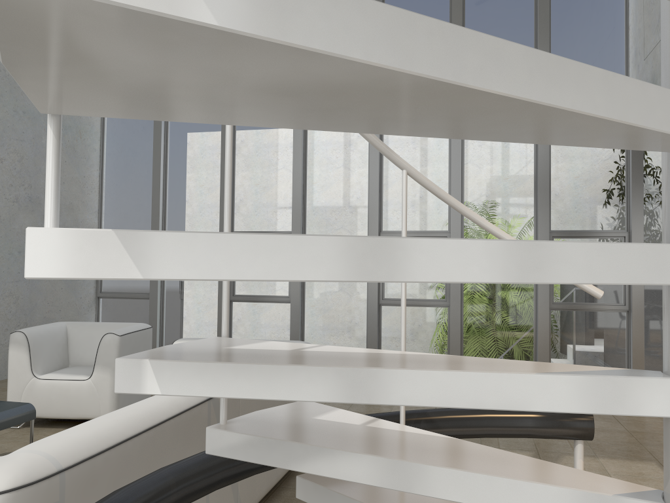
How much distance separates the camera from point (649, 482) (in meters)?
3.25

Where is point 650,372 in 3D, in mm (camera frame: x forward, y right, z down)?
(918, 499, 192)

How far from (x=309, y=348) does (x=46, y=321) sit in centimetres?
632

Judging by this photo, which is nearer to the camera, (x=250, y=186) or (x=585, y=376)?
(x=585, y=376)

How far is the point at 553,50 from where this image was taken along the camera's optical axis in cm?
631

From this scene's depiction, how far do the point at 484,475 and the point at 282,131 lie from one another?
6.30 m

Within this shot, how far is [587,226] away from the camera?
20.2 ft

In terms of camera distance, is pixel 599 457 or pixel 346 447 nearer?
pixel 346 447

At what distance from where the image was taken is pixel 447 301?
6434 millimetres

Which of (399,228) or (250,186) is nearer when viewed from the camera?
(399,228)

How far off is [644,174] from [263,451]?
19.8ft

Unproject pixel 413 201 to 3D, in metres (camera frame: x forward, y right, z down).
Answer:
(6.60, 0.89, -0.57)

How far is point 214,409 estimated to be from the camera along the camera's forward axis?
219 cm

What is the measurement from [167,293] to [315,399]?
664 cm

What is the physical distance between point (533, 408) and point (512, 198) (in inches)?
226

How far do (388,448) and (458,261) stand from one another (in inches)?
21.8

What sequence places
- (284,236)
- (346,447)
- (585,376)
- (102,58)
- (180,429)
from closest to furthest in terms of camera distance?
(102,58) → (284,236) → (585,376) → (346,447) → (180,429)

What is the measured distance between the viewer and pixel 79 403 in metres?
4.11

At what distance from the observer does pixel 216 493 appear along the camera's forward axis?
2.21m

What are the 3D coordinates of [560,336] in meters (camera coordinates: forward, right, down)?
(6.19, 2.40, 0.90)

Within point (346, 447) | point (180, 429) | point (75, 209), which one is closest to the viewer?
point (346, 447)

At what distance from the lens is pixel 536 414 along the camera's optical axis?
1.94 m

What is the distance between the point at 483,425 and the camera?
191cm
